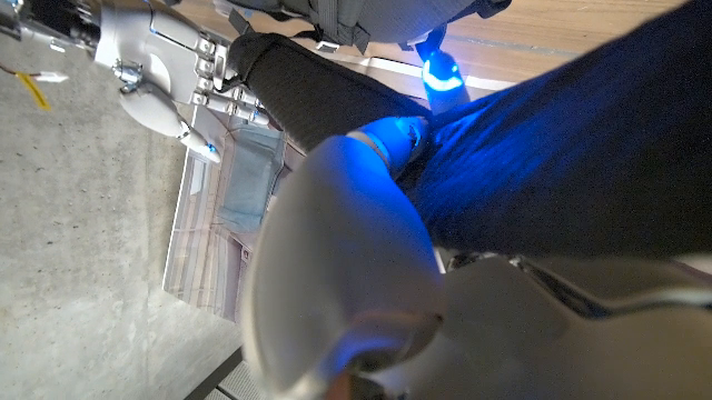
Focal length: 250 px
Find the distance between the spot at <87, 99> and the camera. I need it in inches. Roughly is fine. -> 25in
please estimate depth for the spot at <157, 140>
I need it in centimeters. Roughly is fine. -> 80cm
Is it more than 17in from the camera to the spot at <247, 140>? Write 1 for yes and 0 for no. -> 1
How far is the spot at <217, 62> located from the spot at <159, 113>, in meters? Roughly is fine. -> 0.09m
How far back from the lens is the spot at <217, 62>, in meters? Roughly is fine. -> 0.32m
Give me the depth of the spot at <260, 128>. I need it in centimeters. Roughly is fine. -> 78cm
